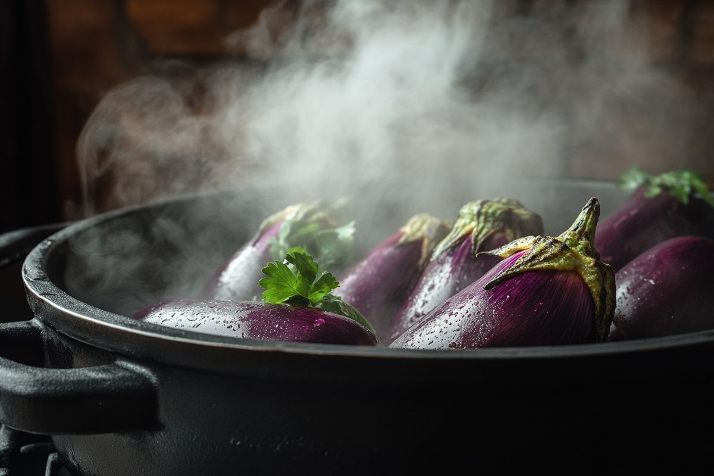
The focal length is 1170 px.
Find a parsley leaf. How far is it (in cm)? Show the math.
Location: (304, 286)
Endpoints: (263, 268), (373, 329)
Apparent size = √((373 - 263)² + (329 - 268)²) = 126 px
True size ≈ 6.7 cm
Distance from the camera = focal length × true size / apparent size = 1170 × 6.7 / 126 = 62.2 cm
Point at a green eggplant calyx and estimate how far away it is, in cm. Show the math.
Location: (567, 260)
Endpoints: (518, 239), (614, 287)
Apparent size = √((614 - 518)² + (287 - 239)²) = 107 px
True size ≈ 5.4 cm
Distance from the camera = focal length × true size / apparent size = 1170 × 5.4 / 107 = 59.0 cm
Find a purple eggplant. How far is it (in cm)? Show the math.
Location: (260, 321)
Endpoints: (133, 315), (373, 334)
Apparent size = √((373 - 133)² + (334 - 315)²) = 241 px
True size ≈ 12.3 cm
Distance from the camera = focal length × true size / apparent size = 1170 × 12.3 / 241 = 59.7 cm
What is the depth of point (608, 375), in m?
0.51
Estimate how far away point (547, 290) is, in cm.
57.9
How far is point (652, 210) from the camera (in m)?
0.84
